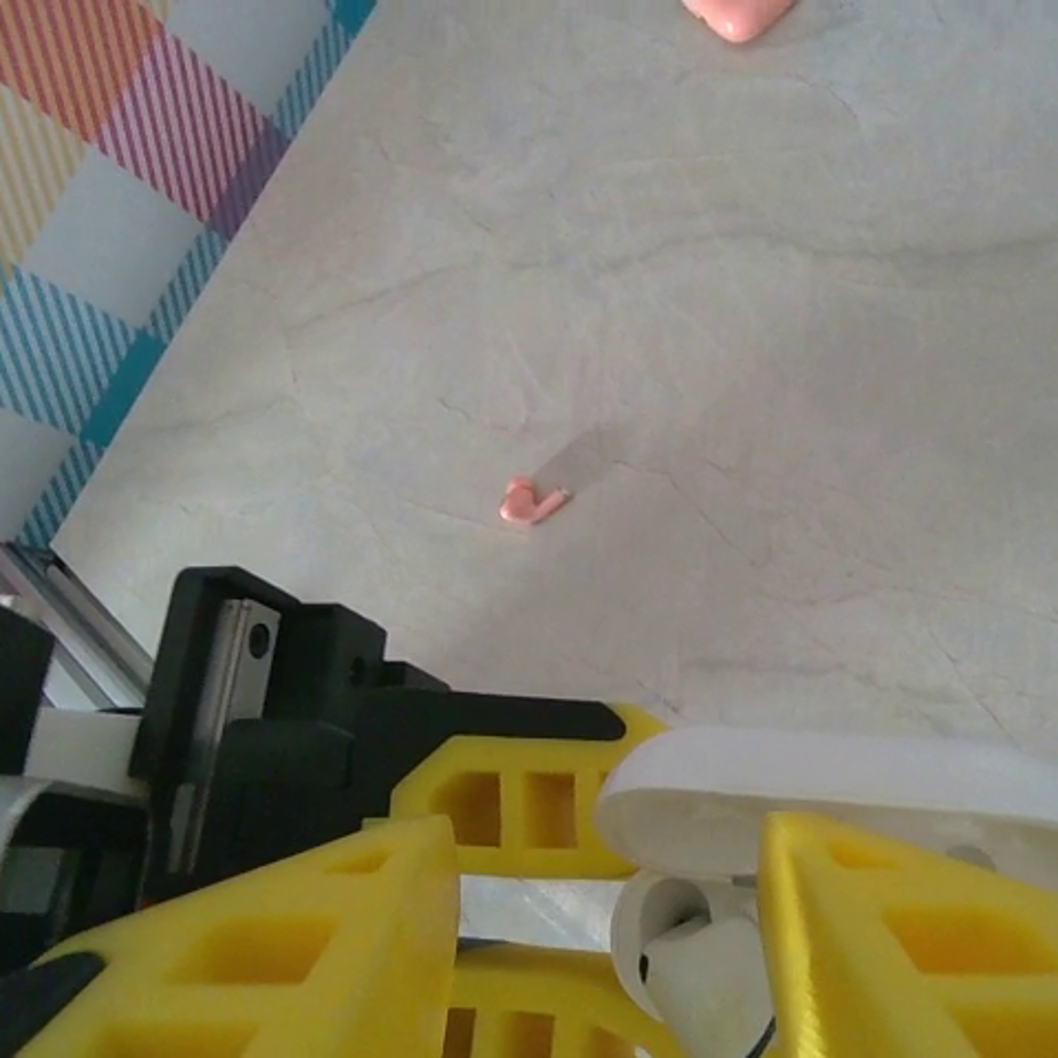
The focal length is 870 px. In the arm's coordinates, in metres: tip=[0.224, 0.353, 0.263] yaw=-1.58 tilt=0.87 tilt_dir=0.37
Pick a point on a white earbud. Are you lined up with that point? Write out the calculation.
White earbud: pixel (713, 999)
Where the gripper would land if lowered straight down: (667, 853)
Error right in the picture ≈ 0.004 m
Error up in the picture ≈ -0.017 m
Picture right, in the arm's axes = (cos(yaw), sin(yaw)) = (cos(-1.58), sin(-1.58)) = (-0.009, -1.000)
Picture up, in the arm's axes = (-sin(yaw), cos(yaw)) = (1.000, -0.009)
Move = error right * picture right + error up * picture up = 0.004 * (-0.009, -1.000) + (-0.017) * (1.000, -0.009) = (-0.017, -0.004) m
New position = tip + move = (0.224, 0.353) + (-0.017, -0.004) = (0.207, 0.349) m
Length of the move = sqrt((-0.017)^2 + (-0.004)^2) = 0.017 m
Lined up (within 0.02 m)? 0.017 < 0.02, so yes
